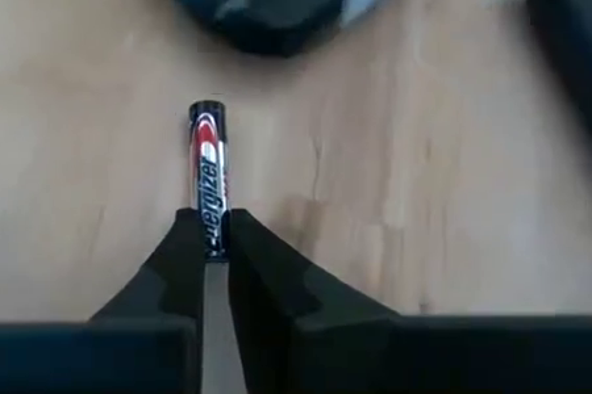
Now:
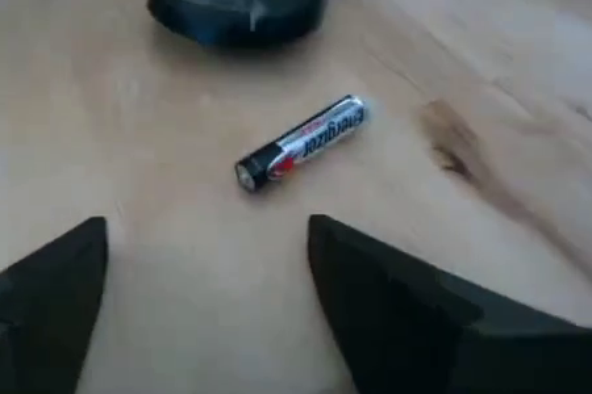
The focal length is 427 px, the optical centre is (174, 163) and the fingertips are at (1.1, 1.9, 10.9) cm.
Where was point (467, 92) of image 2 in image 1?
[353, 215]
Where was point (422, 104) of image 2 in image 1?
[303, 196]
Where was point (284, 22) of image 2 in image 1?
[251, 30]
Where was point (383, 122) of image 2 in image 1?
[247, 187]
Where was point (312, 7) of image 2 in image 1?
[295, 32]
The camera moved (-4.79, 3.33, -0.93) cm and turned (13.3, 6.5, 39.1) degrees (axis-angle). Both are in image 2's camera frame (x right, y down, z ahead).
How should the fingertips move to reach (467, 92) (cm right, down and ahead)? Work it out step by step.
In image 1: (353, 215)
Lens distortion: small
Without the rotation = (353, 215) rotated by (-13.3, -6.5, -39.1) degrees = (330, 198)
Parallax in x = 330 − 467 = -137 px
Pixels from centre = 330 − 174 = 156 px
Depth = (focal length × move right − pixels from centre × move ahead) / parallax = (427 × (-4.79) − 156 × (-0.93)) / (-137) = (-2045.33 − (-145.08)) / (-137) = -1900.25 / (-137) = 13.9 cm
Right of the camera ≈ 9.7 cm
Down from the camera ≈ -2.3 cm
From the fingertips = (right, down, depth) − fingertips = (9.7, -2.3, 13.9) − (1.1, 1.9, 10.9) = (8.6, -4.2, 3.0) cm
Between the fingers? no
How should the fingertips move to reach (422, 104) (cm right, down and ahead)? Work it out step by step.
In image 1: (303, 196)
Lens distortion: small
Without the rotation = (303, 196) rotated by (-13.3, -6.5, -39.1) degrees = (282, 215)
Parallax in x = 282 − 422 = -140 px
Pixels from centre = 282 − 174 = 108 px
Depth = (focal length × move right − pixels from centre × move ahead) / parallax = (427 × (-4.79) − 108 × (-0.93)) / (-140) = (-2045.33 − (-100.44)) / (-140) = -1944.89 / (-140) = 13.9 cm
Right of the camera = (x − centre x) × depth / focal length = (422 − 174) × 13.9 / 427 = 8.1 cm
Down from the camera = (y − centre y) × depth / focal length = (104 − 163) × 13.9 / 427 = -1.9 cm
From the fingertips = (right, down, depth) − fingertips = (8.1, -1.9, 13.9) − (1.1, 1.9, 10.9) = (7.0, -3.8, 3.0) cm
Between the fingers? no
